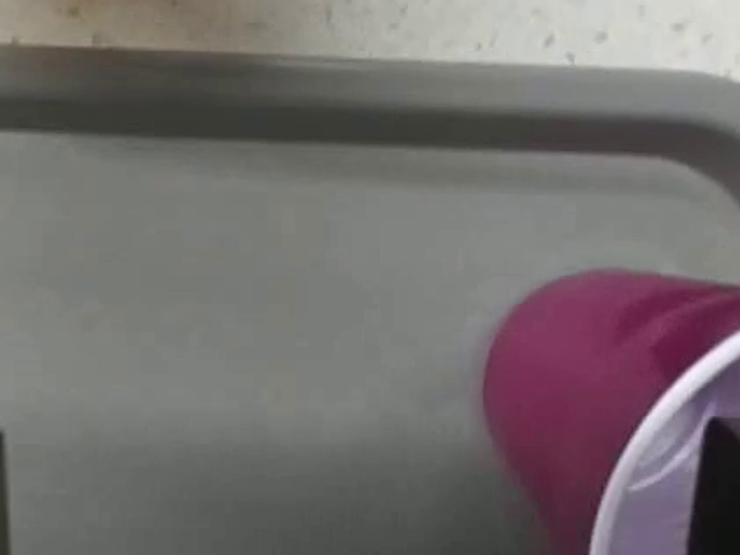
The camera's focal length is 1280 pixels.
How much further away from here is point (152, 64) than the purple cup at (593, 399) in cm? No need to be exact.

approx. 4 cm

camera to point (27, 550) distance pls
Give it in cm. No need to be exact.

approx. 32 cm

Is point (194, 34) less than 70 cm away from where the picture was taken?

yes

How far is point (211, 492) to the purple cup at (593, 399) in cm? No need to be exact.

approx. 11 cm

What is the distance between the camera and point (183, 547) in cm? No need to be exact.

approx. 33 cm

Estimate, in the real 3D scene, the distance from point (152, 64) to point (183, 547). Give it in cm. No need to be exact.

approx. 12 cm

